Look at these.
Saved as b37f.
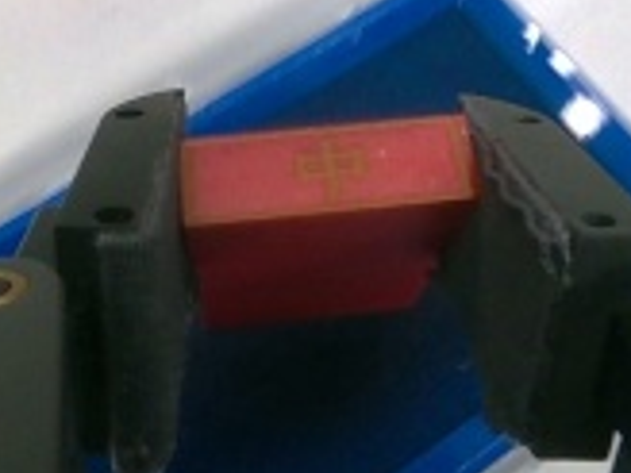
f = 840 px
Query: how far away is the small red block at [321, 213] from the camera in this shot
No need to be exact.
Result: 10 centimetres
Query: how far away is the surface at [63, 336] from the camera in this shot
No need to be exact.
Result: 7 centimetres
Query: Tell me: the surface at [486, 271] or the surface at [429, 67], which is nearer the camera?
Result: The surface at [486, 271]
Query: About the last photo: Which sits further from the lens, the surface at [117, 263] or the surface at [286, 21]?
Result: The surface at [286, 21]
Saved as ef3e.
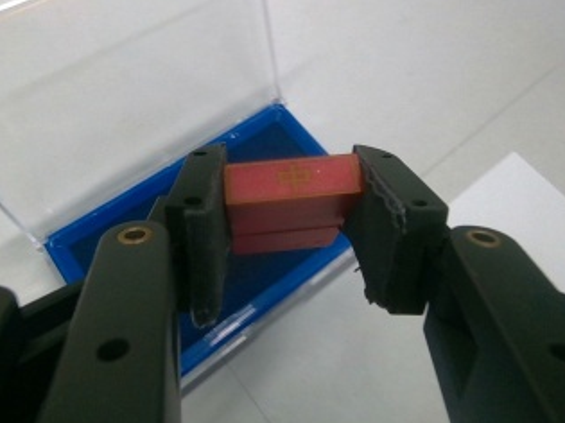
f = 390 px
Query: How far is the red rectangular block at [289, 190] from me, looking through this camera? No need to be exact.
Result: 10 centimetres
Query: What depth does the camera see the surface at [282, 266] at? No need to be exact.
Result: 17 centimetres
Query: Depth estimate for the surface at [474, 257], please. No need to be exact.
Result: 7 centimetres
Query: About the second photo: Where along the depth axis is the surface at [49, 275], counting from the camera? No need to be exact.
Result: 17 centimetres
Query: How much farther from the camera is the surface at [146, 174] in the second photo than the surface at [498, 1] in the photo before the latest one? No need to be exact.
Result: 3 centimetres
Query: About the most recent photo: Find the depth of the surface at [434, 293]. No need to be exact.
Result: 8 centimetres
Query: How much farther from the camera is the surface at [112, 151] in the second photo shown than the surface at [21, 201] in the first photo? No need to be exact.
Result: 4 centimetres
